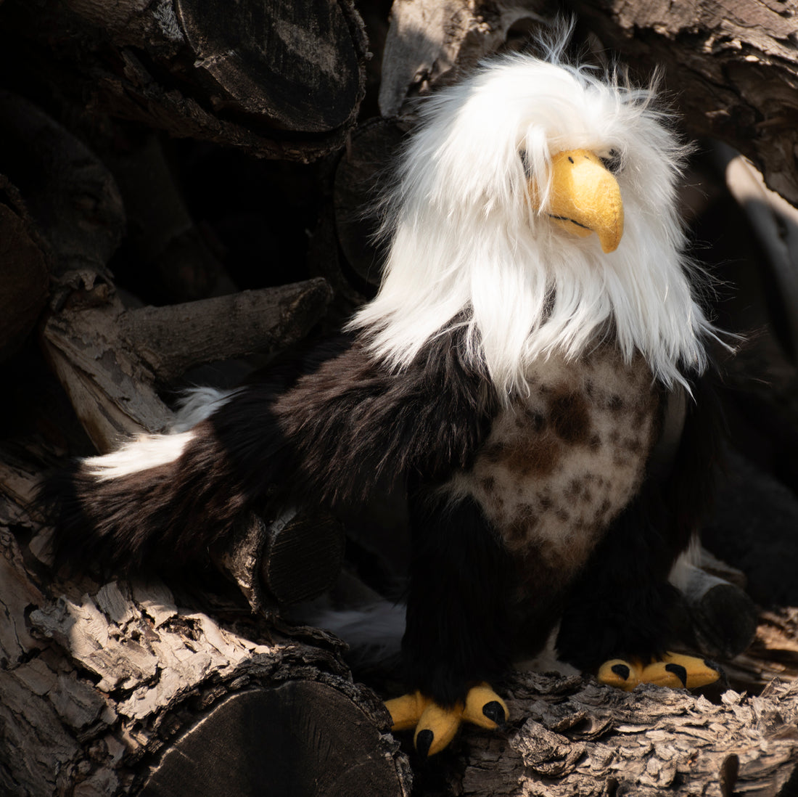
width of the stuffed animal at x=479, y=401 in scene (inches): 9.0
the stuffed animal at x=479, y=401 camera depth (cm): 53.3
